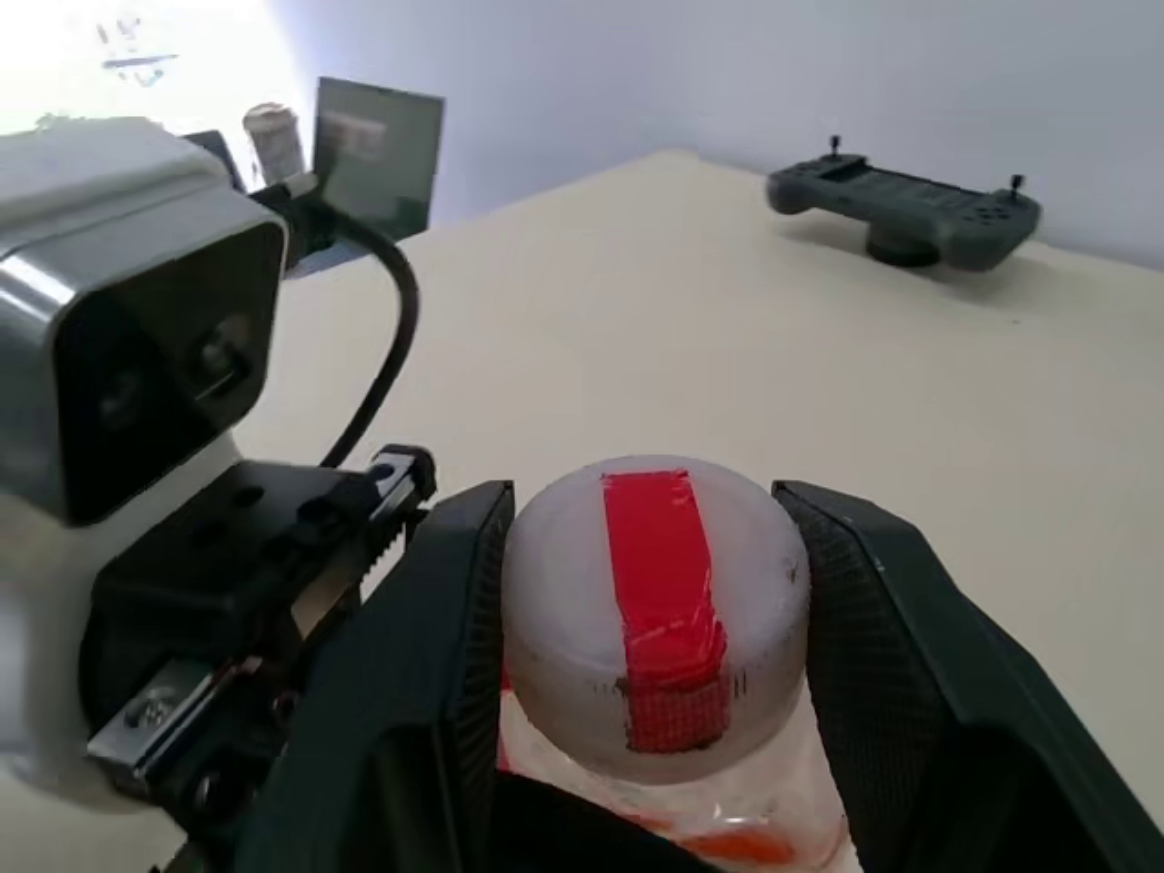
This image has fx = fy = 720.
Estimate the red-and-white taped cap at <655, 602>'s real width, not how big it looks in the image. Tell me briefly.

The width of the red-and-white taped cap at <655, 602> is 3.4 centimeters.

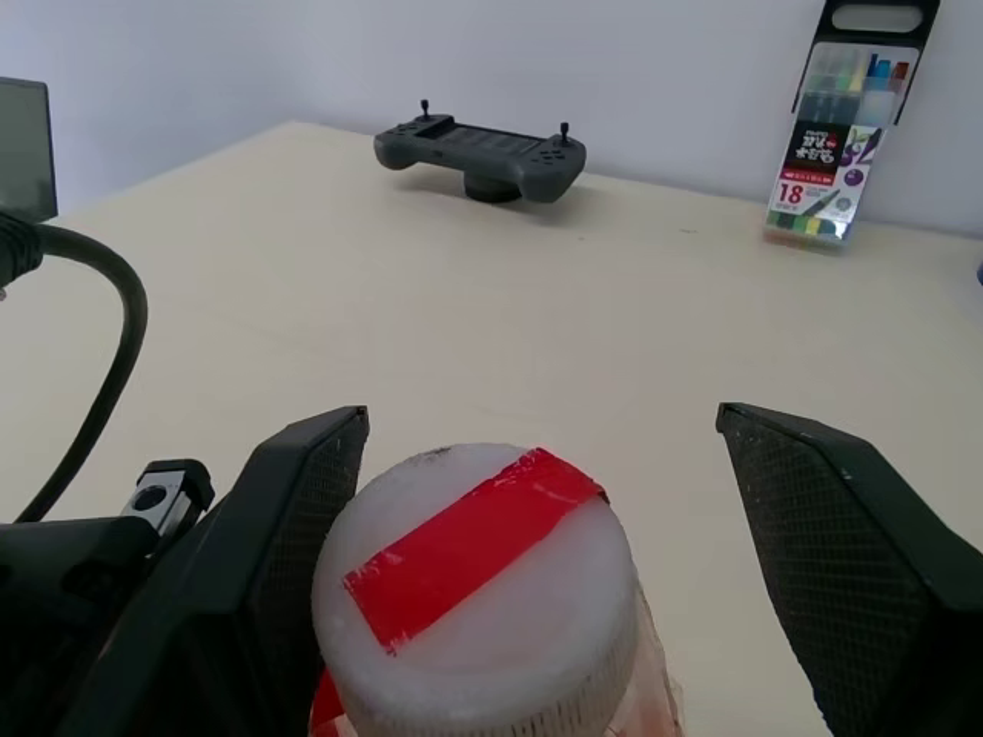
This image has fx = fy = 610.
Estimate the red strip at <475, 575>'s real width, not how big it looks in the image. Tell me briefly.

The width of the red strip at <475, 575> is 1.0 centimeters.

